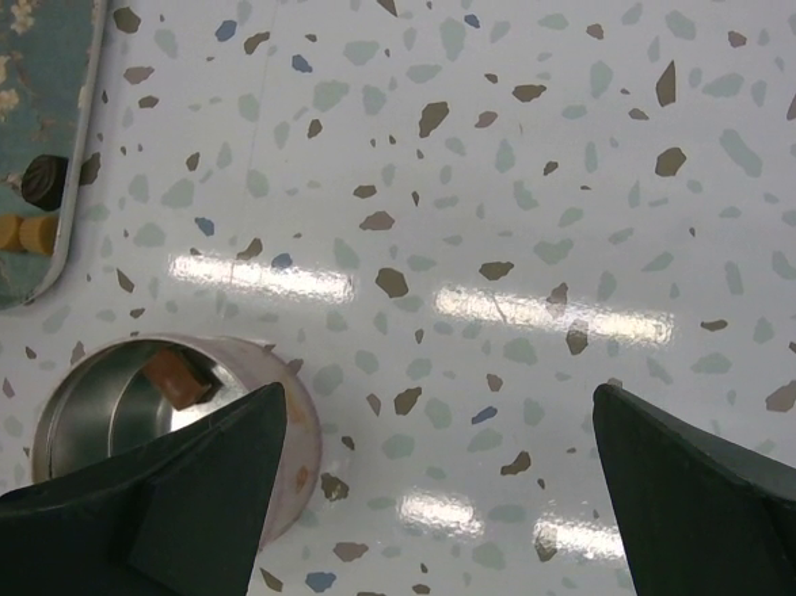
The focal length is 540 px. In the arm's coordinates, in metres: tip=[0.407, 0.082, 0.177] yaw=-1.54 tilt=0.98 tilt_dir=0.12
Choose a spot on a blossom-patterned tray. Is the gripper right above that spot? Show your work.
Blossom-patterned tray: at (48, 37)
Going straight down, the gripper lands at: (477, 390)
Error right in the image: about -0.279 m
Error up in the image: about 0.230 m
Image right, in the arm's axes = (cos(yaw), sin(yaw)) = (cos(-1.54), sin(-1.54)) = (0.031, -1.000)
Image up, in the arm's axes = (-sin(yaw), cos(yaw)) = (1.000, 0.031)
Move = error right * image right + error up * image up = -0.279 * (0.031, -1.000) + 0.230 * (1.000, 0.031) = (0.221, 0.286) m
Goal = tip + move = (0.407, 0.082) + (0.221, 0.286) = (0.628, 0.368) m
Distance to move = sqrt(0.221^2 + 0.286^2) = 0.361 m
Lined up (within 0.02 m)? 0.361 >= 0.02, so no
